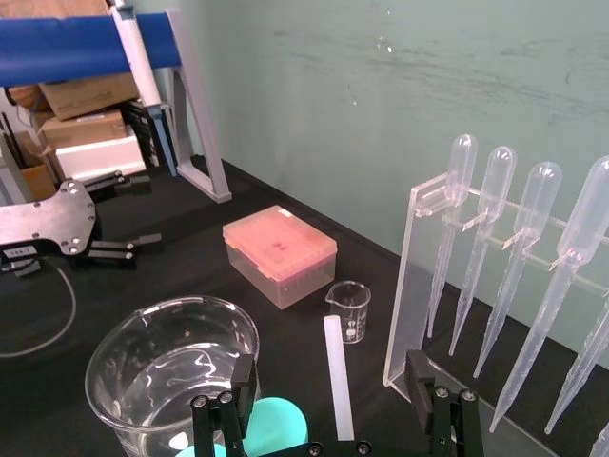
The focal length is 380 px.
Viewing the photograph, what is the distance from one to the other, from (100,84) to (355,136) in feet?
4.164

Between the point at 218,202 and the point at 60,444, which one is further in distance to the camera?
the point at 218,202

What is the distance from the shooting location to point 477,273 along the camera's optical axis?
23.1 cm

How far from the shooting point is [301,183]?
1.071 m

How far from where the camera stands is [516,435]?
27.9 centimetres

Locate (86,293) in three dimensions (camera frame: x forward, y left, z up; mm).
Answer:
(434, 259, -69)

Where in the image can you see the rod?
(334,380)

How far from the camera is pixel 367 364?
345 mm

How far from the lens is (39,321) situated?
1.300 ft

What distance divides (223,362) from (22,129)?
2.437m

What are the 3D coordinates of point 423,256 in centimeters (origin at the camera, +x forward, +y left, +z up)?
(25.5, -7.9, -1.5)

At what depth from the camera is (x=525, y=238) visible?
191 mm

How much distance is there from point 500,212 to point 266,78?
0.928m

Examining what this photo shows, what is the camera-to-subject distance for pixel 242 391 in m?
0.155

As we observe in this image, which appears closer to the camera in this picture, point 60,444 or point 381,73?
point 60,444

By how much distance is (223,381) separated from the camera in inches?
10.37

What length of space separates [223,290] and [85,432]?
0.185 m

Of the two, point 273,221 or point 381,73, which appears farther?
point 381,73
